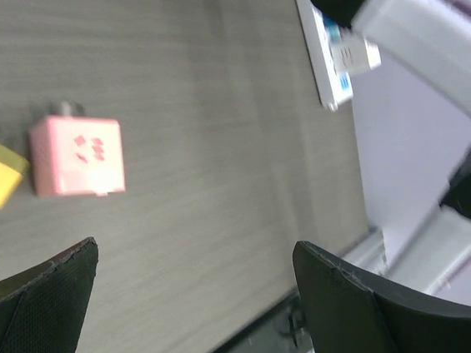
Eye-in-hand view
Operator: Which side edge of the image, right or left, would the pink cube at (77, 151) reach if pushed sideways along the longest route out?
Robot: right
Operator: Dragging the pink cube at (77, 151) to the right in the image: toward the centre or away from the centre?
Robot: toward the centre
